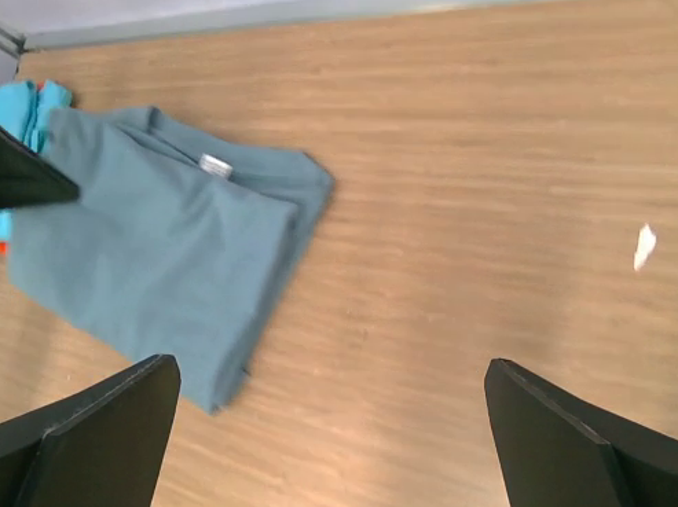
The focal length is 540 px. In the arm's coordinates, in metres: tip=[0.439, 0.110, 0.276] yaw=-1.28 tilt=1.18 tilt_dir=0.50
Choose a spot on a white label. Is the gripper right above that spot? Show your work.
White label: at (208, 162)
Where the gripper would land: (499, 418)
Offset right in the picture: about -0.246 m
Offset up in the picture: about 0.238 m
Picture right, in the arm's axes = (cos(yaw), sin(yaw)) = (cos(-1.28), sin(-1.28)) = (0.287, -0.958)
Picture up, in the arm's axes = (-sin(yaw), cos(yaw)) = (0.958, 0.287)
Move = offset right * picture right + offset up * picture up = -0.246 * (0.287, -0.958) + 0.238 * (0.958, 0.287) = (0.157, 0.304) m
New position = tip + move = (0.439, 0.110) + (0.157, 0.304) = (0.596, 0.414) m
Distance to move = sqrt(0.157^2 + 0.304^2) = 0.342 m
Lined up (within 0.02 m)? 0.342 >= 0.02, so no
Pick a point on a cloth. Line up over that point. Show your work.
Cloth: at (172, 258)
Where the gripper would land: (499, 418)
Offset right in the picture: about -0.271 m
Offset up in the picture: about 0.143 m
Picture right, in the arm's axes = (cos(yaw), sin(yaw)) = (cos(-1.28), sin(-1.28)) = (0.287, -0.958)
Picture up, in the arm's axes = (-sin(yaw), cos(yaw)) = (0.958, 0.287)
Move = offset right * picture right + offset up * picture up = -0.271 * (0.287, -0.958) + 0.143 * (0.958, 0.287) = (0.059, 0.301) m
New position = tip + move = (0.439, 0.110) + (0.059, 0.301) = (0.498, 0.411) m
Distance to move = sqrt(0.059^2 + 0.301^2) = 0.307 m
Lined up already (within 0.02 m)? 0.307 >= 0.02, so no
